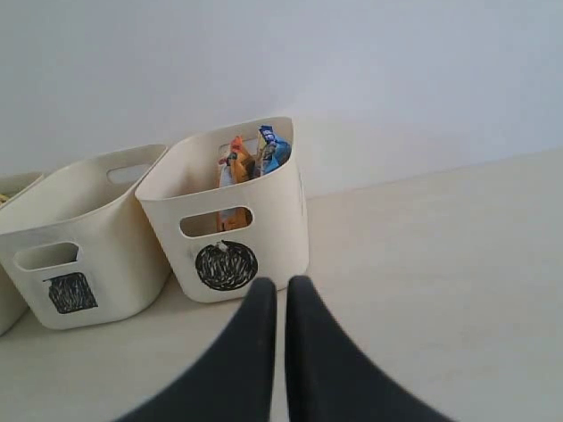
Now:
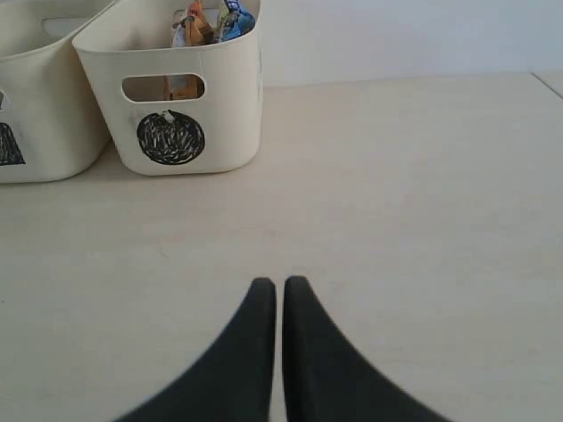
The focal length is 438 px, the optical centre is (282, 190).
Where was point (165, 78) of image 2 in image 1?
[217, 213]
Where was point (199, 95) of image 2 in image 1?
[248, 223]
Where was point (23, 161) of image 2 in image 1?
[96, 305]
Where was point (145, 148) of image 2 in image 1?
[204, 278]
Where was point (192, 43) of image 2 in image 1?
[237, 179]
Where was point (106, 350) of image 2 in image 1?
out of view
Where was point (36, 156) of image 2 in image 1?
[107, 298]
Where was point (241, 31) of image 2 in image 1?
[279, 162]
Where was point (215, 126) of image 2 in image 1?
[265, 249]
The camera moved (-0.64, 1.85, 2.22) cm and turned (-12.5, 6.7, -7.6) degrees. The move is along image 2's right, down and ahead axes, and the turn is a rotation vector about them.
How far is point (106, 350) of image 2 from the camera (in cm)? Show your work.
Match in image 1: out of view, so can't triangulate
Depth ≈ 31.0 cm
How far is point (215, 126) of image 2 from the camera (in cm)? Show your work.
Match in image 1: (265, 249)
Lens distortion: small
Corrected for the turn = (265, 249) rotated by (12.5, -6.7, 7.6) degrees = (212, 147)
Disparity in y = 147 − 126 = 21 px
Pixels from centre = 147 − 190 = -43 px
Depth = (focal length × move down − pixels from centre × move ahead) ÷ disparity = (438 × 1.85 − (-43) × 2.22) ÷ 21 = (810.3 − (-95.46)) ÷ 21 = 905.76 ÷ 21 = 43.1 cm
